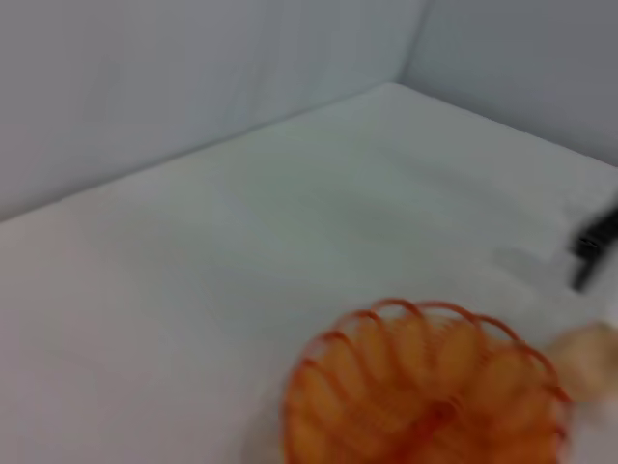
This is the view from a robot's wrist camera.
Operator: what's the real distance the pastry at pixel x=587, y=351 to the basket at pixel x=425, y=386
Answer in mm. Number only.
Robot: 129
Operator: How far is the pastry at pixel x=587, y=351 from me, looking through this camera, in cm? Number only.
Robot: 38.8
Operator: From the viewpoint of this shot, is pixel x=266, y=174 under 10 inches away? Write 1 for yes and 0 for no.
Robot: 0
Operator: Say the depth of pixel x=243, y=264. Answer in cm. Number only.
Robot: 40.8
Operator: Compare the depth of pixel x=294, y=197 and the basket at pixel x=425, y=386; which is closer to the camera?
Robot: basket at pixel x=425, y=386
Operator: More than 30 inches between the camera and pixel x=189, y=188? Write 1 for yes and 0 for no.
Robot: 0
